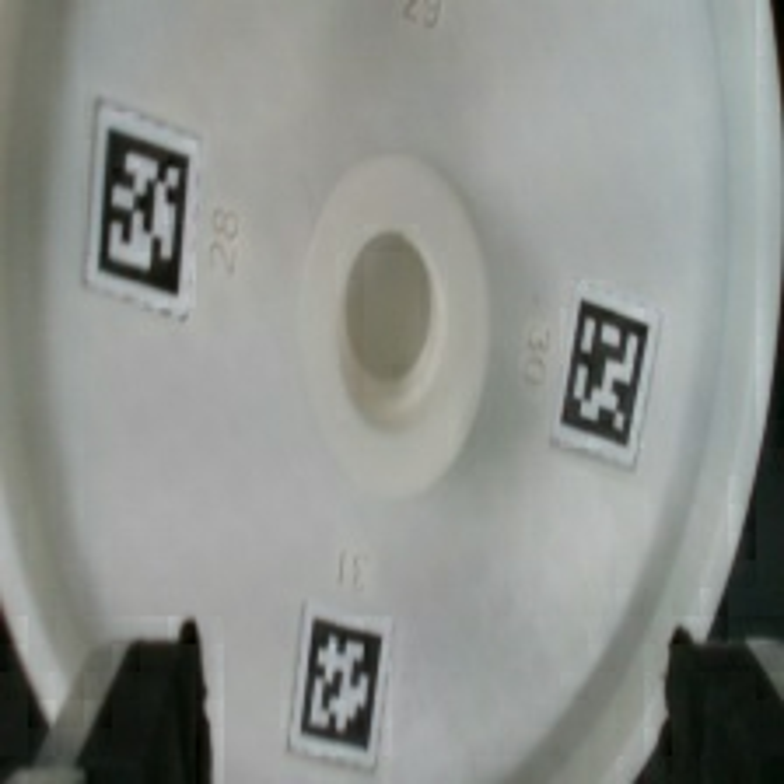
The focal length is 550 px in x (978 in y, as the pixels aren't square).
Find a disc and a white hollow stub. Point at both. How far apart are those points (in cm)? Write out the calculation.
Disc: pixel (414, 358), depth ≈ 14.5 cm
White hollow stub: pixel (397, 288), depth ≈ 14.2 cm
Gap across the image ≈ 1.1 cm
Depth gap = 14.5 − 14.2 = 0.3 cm
Straight-line distance = √(gap across the image² + depth gap²) = √(1.1² + 0.3²) = 1.1 cm
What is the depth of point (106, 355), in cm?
14.3
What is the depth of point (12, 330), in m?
0.139
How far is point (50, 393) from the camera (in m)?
0.142
